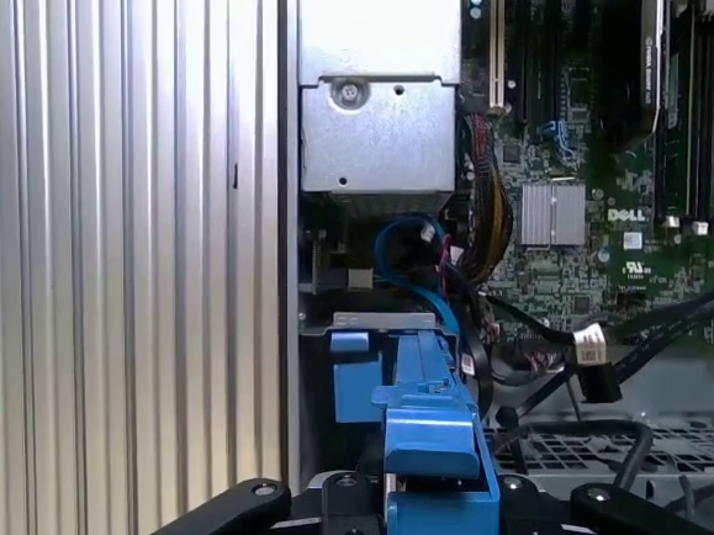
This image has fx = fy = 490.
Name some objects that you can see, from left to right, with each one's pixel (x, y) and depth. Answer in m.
blue cable: [444, 310]; 0.255 m
black cable: [456, 277]; 0.264 m
black cable: [472, 345]; 0.249 m
black cable: [506, 372]; 0.348 m
black cable: [511, 423]; 0.318 m
blue cable: [556, 130]; 0.327 m
black cable: [586, 430]; 0.342 m
black cable: [688, 492]; 0.230 m

